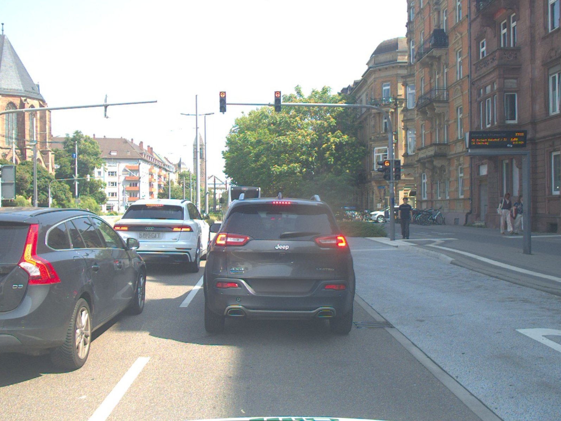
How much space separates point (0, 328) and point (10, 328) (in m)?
0.08

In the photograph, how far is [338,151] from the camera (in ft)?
243

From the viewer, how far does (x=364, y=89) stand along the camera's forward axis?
70.2 m

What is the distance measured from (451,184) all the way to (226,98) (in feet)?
69.8

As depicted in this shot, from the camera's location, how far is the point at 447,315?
804cm

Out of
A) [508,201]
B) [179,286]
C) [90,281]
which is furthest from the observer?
[508,201]

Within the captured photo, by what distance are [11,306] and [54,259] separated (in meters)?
0.52

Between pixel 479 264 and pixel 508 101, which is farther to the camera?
pixel 508 101

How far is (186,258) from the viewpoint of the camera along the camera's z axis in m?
12.5

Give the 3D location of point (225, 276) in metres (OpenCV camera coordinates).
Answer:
(-0.62, 0.70, 6.29)

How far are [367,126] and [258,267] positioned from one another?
64.5m

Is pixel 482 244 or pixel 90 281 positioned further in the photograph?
pixel 482 244

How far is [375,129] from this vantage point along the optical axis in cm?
6296

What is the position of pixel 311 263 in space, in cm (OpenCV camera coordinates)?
(34, 56, 633)

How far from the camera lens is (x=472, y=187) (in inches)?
1396

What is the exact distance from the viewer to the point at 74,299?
4866mm

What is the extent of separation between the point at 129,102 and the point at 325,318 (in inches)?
723

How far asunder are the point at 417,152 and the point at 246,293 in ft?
139

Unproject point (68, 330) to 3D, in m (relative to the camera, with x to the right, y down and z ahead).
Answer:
(-1.82, 0.99, 4.84)

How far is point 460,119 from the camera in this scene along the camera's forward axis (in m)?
38.0

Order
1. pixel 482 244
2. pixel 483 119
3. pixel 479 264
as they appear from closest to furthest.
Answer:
pixel 479 264 < pixel 482 244 < pixel 483 119

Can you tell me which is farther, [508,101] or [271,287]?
[508,101]

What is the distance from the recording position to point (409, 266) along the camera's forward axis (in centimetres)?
1393
